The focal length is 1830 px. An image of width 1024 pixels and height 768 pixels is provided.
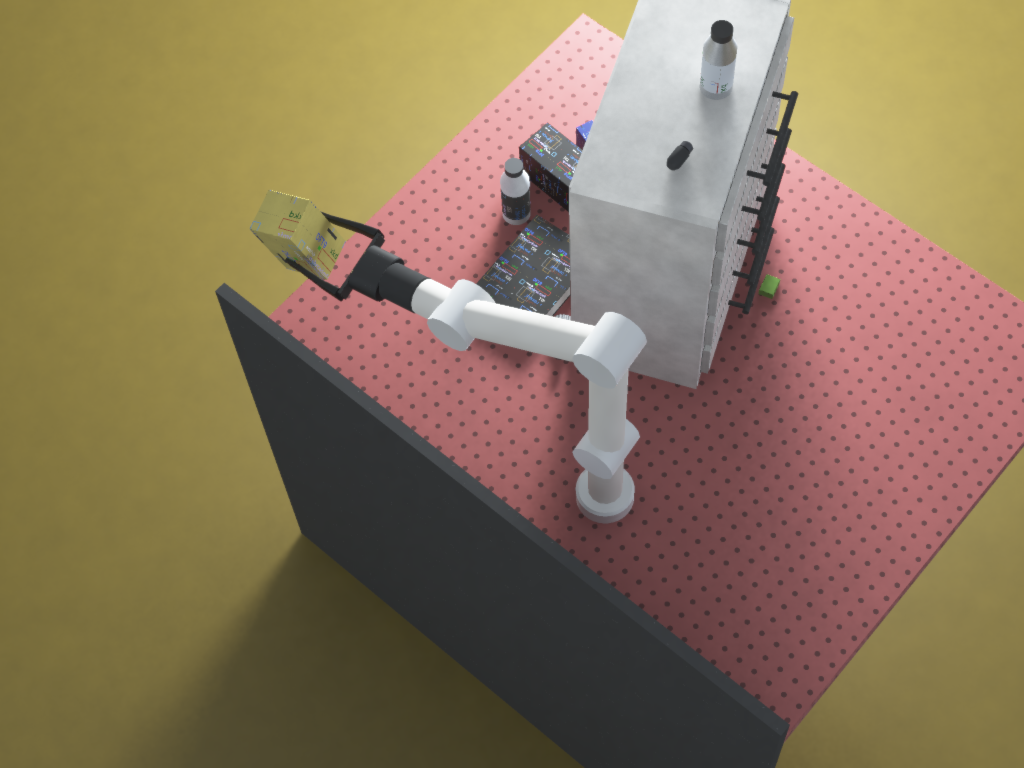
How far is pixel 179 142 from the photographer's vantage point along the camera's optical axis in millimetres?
4074

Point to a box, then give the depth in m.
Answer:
[297,233], 2.606 m

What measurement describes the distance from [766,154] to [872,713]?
3.891 ft

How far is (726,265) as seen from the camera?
2.644 meters

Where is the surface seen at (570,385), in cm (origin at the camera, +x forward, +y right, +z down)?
(286.8, 9.2, 0.2)

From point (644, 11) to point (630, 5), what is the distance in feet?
5.355

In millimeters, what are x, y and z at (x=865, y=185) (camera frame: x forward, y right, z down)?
(3959, 766, -430)

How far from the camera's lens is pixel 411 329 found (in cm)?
292.4

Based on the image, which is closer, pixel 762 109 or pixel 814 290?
pixel 762 109

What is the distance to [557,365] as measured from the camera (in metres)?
2.885

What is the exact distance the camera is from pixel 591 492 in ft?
8.941

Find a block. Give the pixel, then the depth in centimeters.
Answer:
(769, 286), 292.0 centimeters

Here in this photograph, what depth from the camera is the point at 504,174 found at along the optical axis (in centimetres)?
291.2

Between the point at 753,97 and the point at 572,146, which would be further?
the point at 572,146

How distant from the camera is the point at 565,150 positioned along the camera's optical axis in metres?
2.978

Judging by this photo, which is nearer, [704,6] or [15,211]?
[704,6]

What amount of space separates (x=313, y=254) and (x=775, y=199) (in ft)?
2.386

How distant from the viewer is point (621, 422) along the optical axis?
2.505 meters

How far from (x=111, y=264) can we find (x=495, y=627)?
1.363 m
